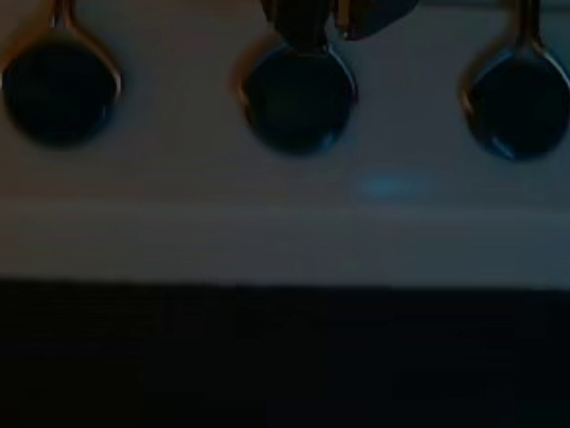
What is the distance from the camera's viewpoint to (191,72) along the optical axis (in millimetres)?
133

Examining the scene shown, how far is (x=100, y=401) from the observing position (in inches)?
5.71

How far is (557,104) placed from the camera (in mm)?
140

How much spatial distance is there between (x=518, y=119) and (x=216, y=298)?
0.06 m

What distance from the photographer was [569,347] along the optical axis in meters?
0.15

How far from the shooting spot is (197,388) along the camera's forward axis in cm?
14.6

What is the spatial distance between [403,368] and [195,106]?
0.207ft

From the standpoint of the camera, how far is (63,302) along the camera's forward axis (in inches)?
5.52

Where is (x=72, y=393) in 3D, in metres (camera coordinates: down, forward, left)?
(0.033, 0.144, 0.039)

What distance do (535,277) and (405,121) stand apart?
3.9 centimetres

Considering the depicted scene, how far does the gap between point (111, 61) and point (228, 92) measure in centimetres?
2.1

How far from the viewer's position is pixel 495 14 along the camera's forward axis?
0.14 m

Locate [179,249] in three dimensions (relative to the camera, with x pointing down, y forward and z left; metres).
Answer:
(0.006, 0.140, 0.019)

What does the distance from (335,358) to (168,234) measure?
0.04 metres

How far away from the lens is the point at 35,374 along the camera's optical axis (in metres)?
0.14

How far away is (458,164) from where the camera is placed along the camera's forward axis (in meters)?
0.14

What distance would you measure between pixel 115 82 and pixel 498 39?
6.9cm

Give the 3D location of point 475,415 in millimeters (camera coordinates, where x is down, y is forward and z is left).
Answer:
(38, 154, -36)
